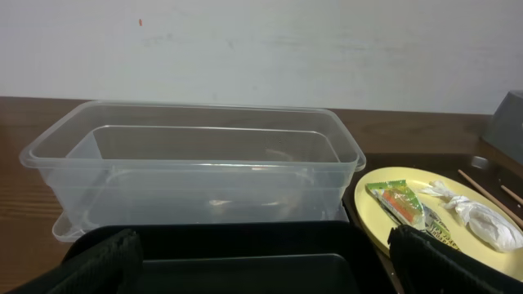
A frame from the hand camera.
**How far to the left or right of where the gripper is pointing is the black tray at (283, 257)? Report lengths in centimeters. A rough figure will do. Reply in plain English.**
The lateral move that lines the hand up with the black tray at (283, 257) is 2 cm right.

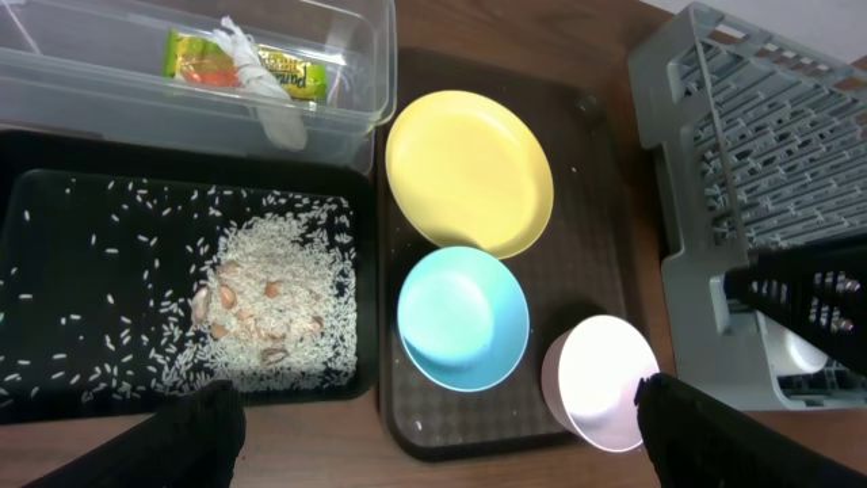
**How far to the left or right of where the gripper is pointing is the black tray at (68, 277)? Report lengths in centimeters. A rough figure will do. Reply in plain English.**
The lateral move that lines the hand up with the black tray at (68, 277) is 26 cm left.

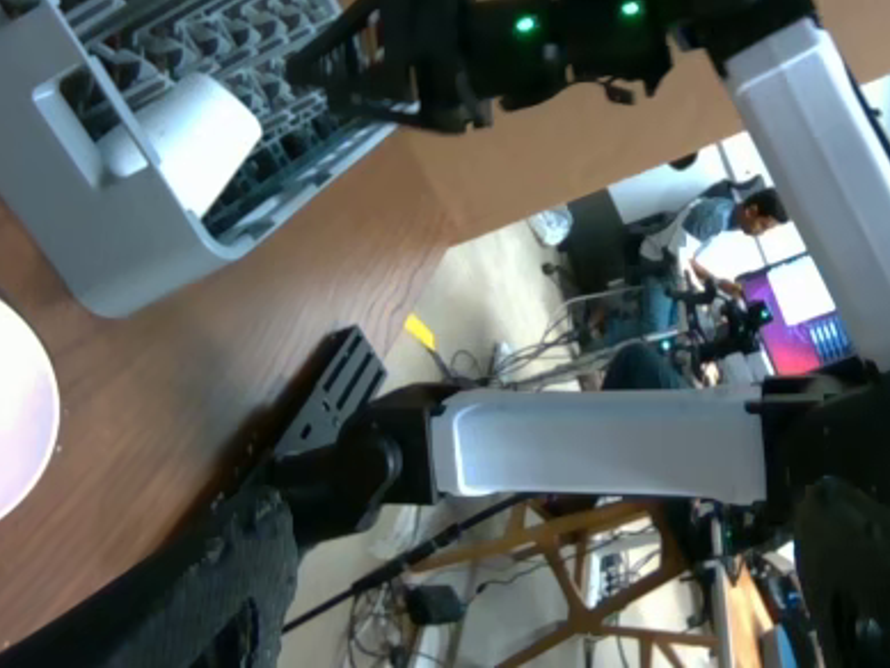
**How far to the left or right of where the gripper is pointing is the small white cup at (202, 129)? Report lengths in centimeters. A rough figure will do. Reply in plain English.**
The lateral move that lines the hand up with the small white cup at (202, 129) is 20 cm left.

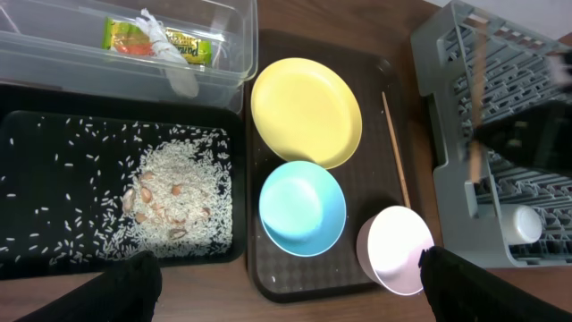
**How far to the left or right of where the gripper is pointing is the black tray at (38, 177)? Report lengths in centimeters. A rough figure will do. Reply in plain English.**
The lateral move that lines the hand up with the black tray at (38, 177) is 27 cm left.

